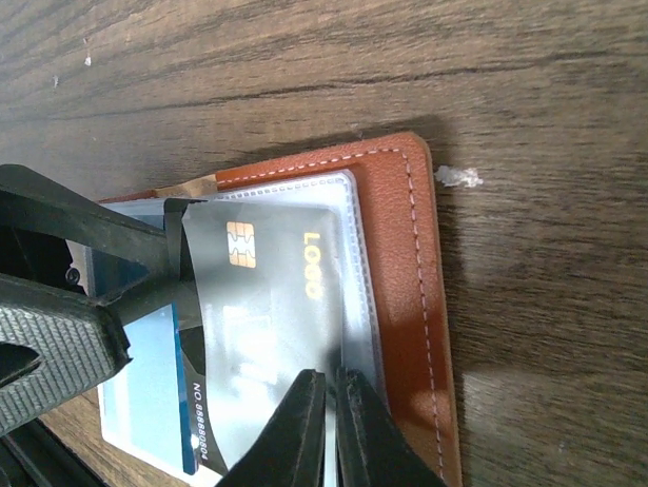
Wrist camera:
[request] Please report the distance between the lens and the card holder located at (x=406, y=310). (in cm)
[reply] 8.2
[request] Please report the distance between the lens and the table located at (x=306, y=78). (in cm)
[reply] 10.0
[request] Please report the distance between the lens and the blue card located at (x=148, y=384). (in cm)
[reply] 13.5
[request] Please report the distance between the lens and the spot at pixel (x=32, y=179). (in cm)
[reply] 12.9
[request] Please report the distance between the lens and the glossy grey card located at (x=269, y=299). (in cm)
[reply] 9.7
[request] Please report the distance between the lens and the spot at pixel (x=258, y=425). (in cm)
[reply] 10.5
